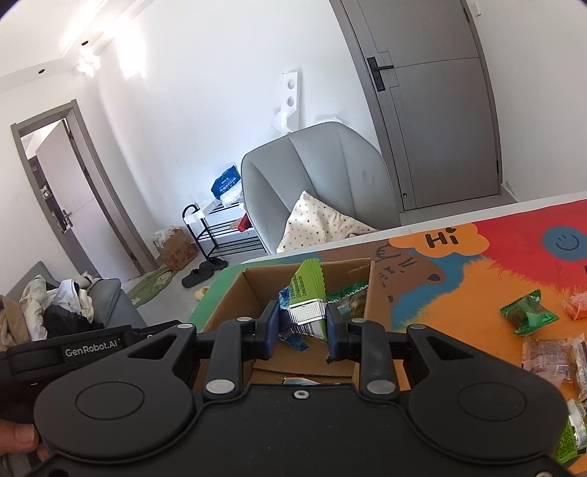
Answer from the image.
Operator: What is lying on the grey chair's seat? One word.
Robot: Pillow
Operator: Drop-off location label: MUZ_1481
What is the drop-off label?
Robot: It is MUZ_1481.
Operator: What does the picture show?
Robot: A black gripper holds a shiny packet over an open box on a colourful table, with more packets to the right and a grey chair and doors behind.
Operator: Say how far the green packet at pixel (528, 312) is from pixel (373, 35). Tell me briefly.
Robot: About 1.75 meters, straight-line.
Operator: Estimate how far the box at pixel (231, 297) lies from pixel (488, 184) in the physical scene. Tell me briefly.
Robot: Estimated: 2.02 meters.
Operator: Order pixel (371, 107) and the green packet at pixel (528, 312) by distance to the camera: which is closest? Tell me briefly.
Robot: The green packet at pixel (528, 312) is closer.
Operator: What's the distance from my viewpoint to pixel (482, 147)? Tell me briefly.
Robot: It's about 1.50 meters away.
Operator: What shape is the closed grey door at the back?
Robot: The door is rectangular.
